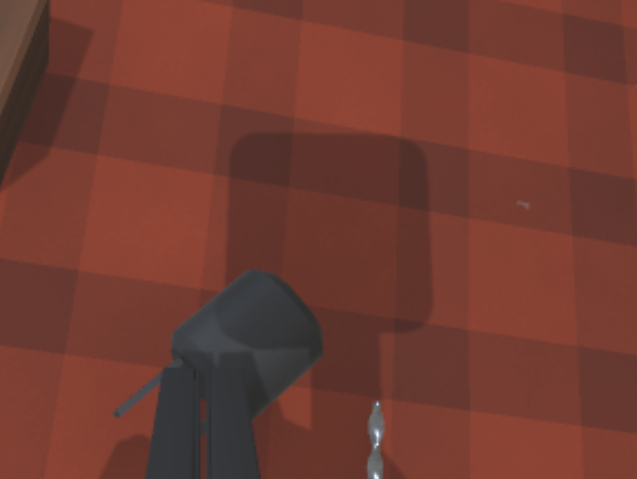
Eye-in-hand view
### How far is the point at (555, 390) located from the point at (272, 25)? Use meters. A rough figure will do. Reply in plain English.
Straight-line distance, the point at (555, 390) to the point at (272, 25): 0.11 metres.

### Let me know the depth of the point at (555, 390). Use meters. A rough figure will do. Use a full sentence.
The estimated depth of the point at (555, 390) from the camera is 0.20 metres.

### Compute the depth of the plug near (248, 339) in camera coordinates. Use meters. A rough figure will do. Use a full sentence.
The picture puts the plug near (248, 339) at a depth of 0.16 metres.

### Depth reading at the point at (622, 43)? Use meters. A rough figure will do. Tell me briefly.
The depth of the point at (622, 43) is 0.23 metres.

### What distance separates the point at (361, 88) from the plug near (248, 339)? Use meters. A rough figure will do. Use a full sentence.
Measured point to point, the point at (361, 88) and the plug near (248, 339) are 0.08 metres apart.

### Let me know the depth of the point at (611, 67). Use meters. A rough figure will do. Tell me briefly.
The camera depth at the point at (611, 67) is 0.23 metres.

### Need to know if the point at (419, 143) is further from the camera than the point at (38, 326). (Y/N)
Y

### Tell me the distance from the camera to the point at (272, 25). Use meters. A rough figure will do. Use a full sentence.
Looking through the camera, the point at (272, 25) is about 0.20 metres away.

